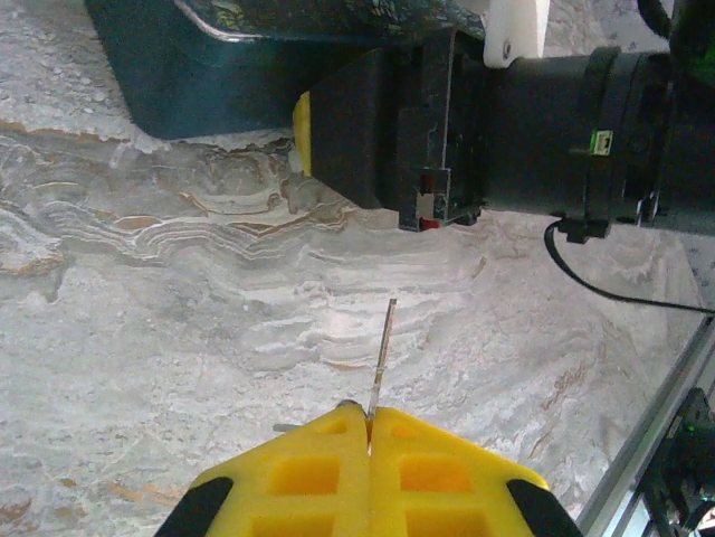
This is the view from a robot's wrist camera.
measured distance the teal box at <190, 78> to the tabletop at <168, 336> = 9.8 cm
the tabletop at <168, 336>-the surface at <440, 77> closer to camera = The surface at <440, 77>
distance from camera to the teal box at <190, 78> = 15.0 cm
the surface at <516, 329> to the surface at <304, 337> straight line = 17.9 cm
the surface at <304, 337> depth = 21.4 cm
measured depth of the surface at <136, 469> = 15.9 cm
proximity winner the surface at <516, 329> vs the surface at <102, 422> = The surface at <102, 422>
